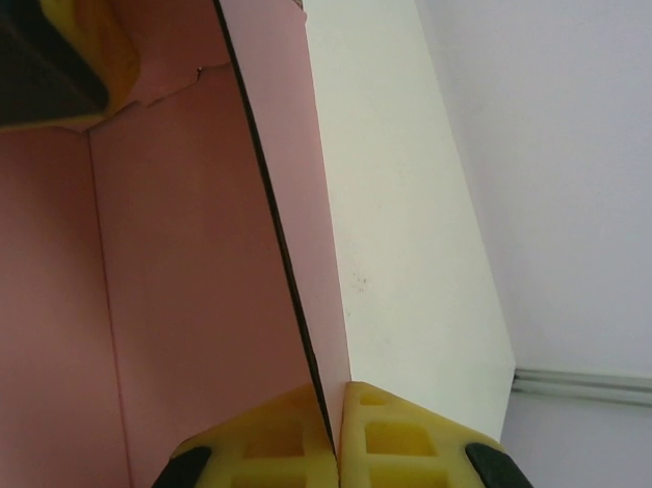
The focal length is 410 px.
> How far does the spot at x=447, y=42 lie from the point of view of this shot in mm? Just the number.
447
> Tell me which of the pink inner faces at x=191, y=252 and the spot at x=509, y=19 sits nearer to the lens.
pink inner faces at x=191, y=252
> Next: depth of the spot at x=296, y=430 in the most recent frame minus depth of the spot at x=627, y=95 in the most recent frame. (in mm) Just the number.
-322
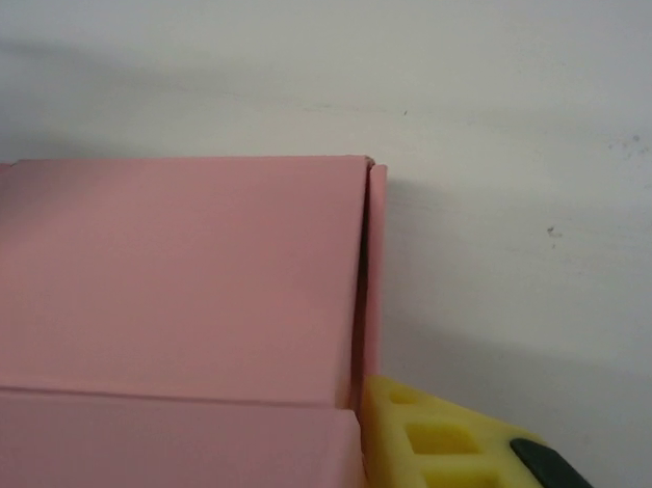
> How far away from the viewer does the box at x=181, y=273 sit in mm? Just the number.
131
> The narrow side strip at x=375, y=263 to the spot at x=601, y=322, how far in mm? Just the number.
83
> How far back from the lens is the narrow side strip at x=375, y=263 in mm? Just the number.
160
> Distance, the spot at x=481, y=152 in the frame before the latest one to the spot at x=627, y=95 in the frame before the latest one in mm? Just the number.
148
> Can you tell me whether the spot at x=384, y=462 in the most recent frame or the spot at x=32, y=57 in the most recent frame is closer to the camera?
spot at x=384, y=462 in the most recent frame
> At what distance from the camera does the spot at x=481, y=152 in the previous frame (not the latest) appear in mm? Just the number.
487
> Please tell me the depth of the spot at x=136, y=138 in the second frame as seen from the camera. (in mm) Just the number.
223
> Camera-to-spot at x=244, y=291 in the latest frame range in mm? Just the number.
123
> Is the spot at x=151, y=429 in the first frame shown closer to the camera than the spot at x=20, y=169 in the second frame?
Yes.
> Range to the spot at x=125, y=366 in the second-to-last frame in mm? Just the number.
154
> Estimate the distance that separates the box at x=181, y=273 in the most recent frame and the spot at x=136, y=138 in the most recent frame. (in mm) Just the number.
128
